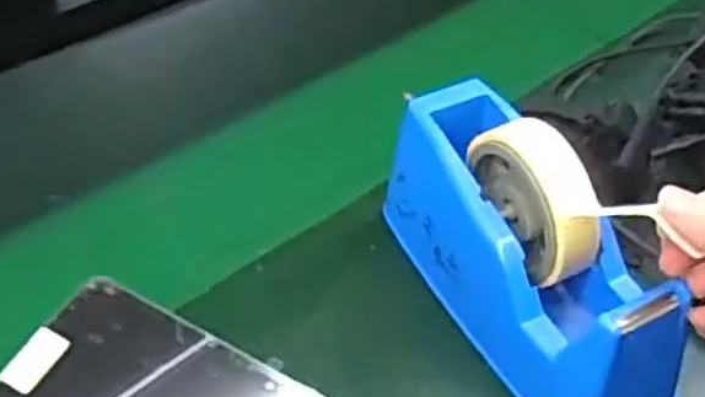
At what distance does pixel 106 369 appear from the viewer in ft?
1.11

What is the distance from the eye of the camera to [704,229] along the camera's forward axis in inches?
14.16

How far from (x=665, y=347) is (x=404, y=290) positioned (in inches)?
6.77

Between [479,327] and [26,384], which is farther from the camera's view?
[479,327]

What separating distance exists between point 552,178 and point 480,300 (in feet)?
0.27

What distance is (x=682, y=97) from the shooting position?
594mm

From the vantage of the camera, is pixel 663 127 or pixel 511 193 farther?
pixel 663 127

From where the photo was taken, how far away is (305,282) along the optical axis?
1.751ft

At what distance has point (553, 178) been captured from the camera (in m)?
0.43

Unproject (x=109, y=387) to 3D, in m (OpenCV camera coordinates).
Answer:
(-0.090, 0.071, 0.336)

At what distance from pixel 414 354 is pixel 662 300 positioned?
165mm

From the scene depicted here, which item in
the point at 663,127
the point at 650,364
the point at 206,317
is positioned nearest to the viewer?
the point at 650,364

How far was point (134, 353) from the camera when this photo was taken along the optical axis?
34.4 cm

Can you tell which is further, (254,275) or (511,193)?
(254,275)

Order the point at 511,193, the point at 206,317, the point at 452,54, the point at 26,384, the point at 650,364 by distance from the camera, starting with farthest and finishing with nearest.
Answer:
the point at 452,54 > the point at 206,317 > the point at 511,193 > the point at 650,364 > the point at 26,384

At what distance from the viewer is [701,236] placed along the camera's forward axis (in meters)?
0.36

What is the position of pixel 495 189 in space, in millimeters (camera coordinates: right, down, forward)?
(78, -5, 470)

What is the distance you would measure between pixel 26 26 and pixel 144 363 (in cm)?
51.8

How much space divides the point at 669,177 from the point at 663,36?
0.15 metres

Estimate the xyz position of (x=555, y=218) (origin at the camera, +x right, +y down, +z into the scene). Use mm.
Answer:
(101, 10, 426)

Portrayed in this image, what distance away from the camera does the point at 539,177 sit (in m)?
0.43

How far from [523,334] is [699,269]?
9.5 cm

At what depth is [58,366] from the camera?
339mm
